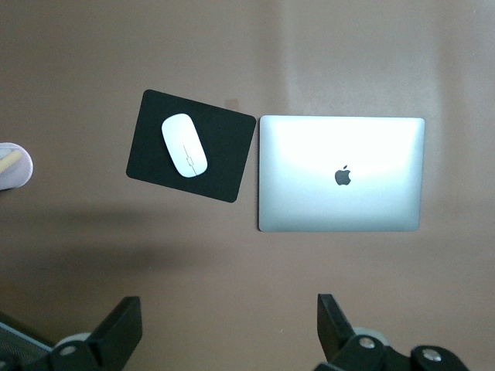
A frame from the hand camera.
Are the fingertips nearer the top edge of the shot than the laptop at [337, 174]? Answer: No.
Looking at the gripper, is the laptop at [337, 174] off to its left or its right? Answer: Right.
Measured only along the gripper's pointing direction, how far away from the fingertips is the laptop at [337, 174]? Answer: Close to 39.0cm.
